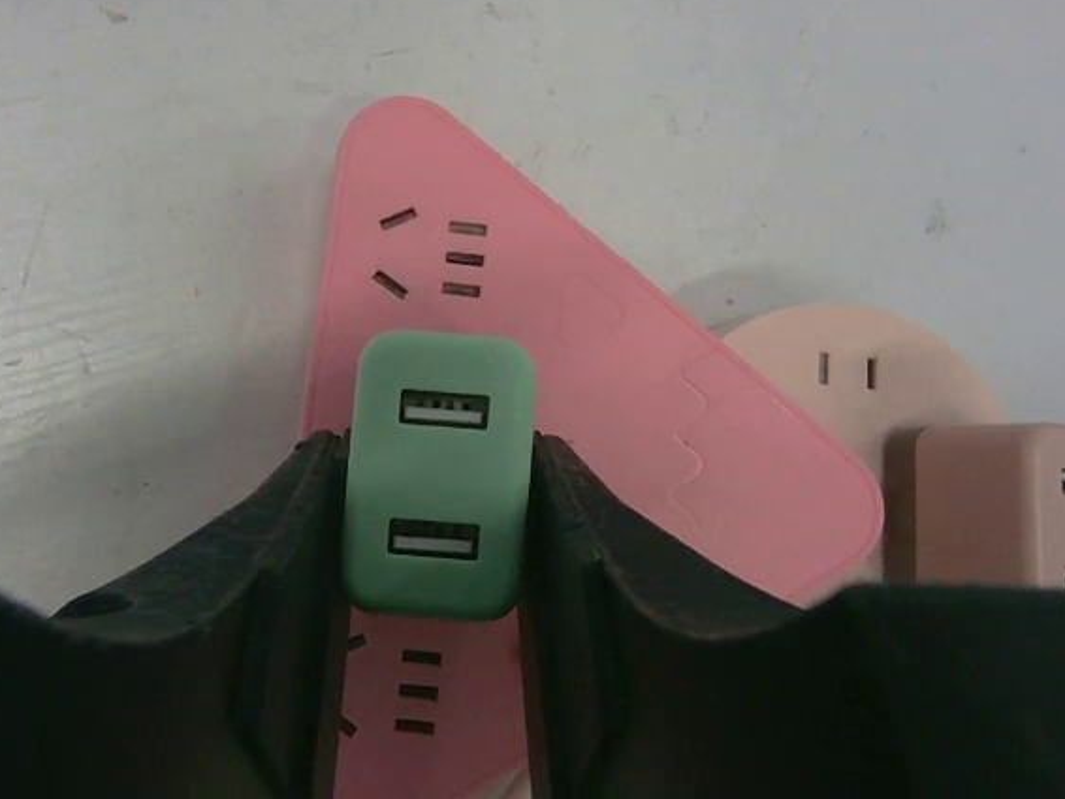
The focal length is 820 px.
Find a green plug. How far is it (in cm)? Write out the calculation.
Position in the image: (443, 478)
Edges: (427, 617), (449, 332)
Span in pixels = √((449 - 427)² + (617 - 332)²) = 286 px
Physical span ≈ 4.0 cm
Distance = focal length × physical span / span in pixels = 820 × 4.0 / 286 = 11.5 cm
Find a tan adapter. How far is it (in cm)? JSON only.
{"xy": [1022, 499], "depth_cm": 15.6}
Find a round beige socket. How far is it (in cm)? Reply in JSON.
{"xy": [862, 365], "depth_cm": 19.1}
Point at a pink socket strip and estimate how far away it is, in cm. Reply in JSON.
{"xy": [635, 384], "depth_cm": 15.6}
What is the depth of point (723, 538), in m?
0.151
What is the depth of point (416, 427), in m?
0.115
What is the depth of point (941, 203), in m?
0.271
